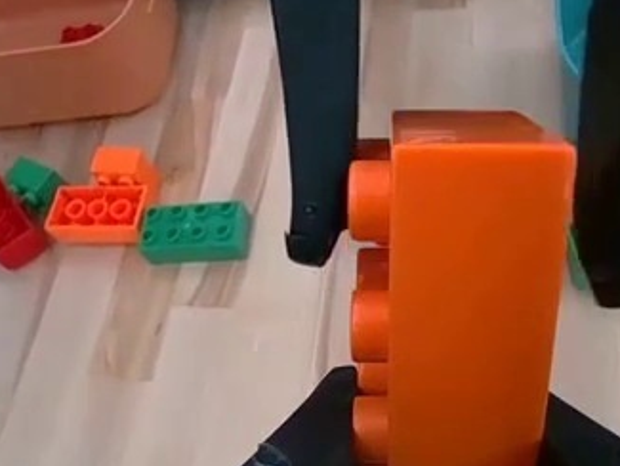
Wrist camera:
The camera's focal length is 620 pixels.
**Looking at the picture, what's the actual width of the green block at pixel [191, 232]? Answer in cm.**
3.4 centimeters.

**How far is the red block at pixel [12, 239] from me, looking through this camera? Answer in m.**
0.398 meters.

